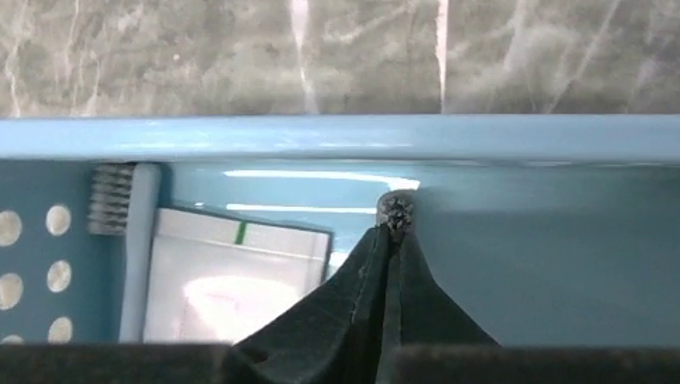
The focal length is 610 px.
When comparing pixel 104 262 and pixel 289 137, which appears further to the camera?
pixel 104 262

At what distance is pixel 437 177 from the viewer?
158 mm

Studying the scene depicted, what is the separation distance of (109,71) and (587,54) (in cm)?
13.4

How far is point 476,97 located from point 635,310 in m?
0.07

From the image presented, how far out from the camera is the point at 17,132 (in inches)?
3.65

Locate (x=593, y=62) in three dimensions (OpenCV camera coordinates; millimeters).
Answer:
(64, -33, 148)

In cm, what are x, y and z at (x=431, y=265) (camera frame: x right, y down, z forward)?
(2.4, 1.9, 16.1)

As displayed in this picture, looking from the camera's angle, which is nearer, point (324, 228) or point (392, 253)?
point (392, 253)

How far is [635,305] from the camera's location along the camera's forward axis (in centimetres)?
14.8

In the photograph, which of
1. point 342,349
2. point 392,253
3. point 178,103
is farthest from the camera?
point 178,103

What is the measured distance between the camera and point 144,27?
18.0 centimetres

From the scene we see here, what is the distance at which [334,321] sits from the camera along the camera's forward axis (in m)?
0.09

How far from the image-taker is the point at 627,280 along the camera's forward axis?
14.8cm

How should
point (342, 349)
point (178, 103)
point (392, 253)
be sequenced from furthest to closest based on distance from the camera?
point (178, 103)
point (392, 253)
point (342, 349)

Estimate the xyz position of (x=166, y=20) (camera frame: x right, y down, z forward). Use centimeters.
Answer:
(-4.9, -4.9, 17.8)

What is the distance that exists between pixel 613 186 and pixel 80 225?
0.14 m

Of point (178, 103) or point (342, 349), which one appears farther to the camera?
point (178, 103)

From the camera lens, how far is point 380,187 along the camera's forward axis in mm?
161

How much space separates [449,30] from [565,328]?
83 millimetres

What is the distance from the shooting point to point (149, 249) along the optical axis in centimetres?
17.5

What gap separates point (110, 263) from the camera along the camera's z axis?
17.7 cm

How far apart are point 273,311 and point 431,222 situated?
0.05 m

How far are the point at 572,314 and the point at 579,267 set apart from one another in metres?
0.01
